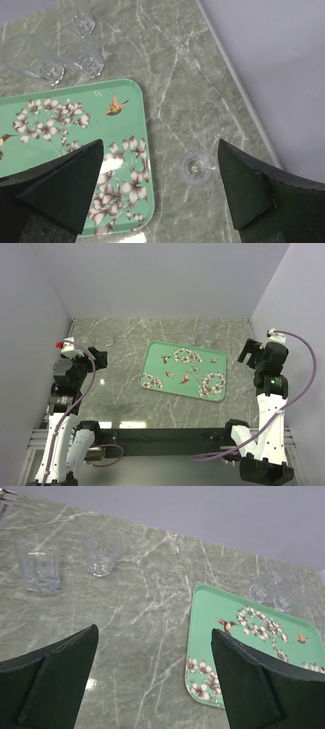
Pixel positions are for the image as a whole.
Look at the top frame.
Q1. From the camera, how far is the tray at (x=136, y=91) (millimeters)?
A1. Approximately 438 millimeters.

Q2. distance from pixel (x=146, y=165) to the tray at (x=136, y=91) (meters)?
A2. Approximately 0.161 meters.

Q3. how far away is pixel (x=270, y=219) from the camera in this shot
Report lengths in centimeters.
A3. Approximately 7.3 centimeters.

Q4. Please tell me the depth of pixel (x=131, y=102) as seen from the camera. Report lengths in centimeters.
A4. Approximately 43.7 centimeters.

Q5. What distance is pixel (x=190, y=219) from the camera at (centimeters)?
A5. Approximately 38.0 centimeters.

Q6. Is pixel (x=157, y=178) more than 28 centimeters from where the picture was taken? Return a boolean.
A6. True

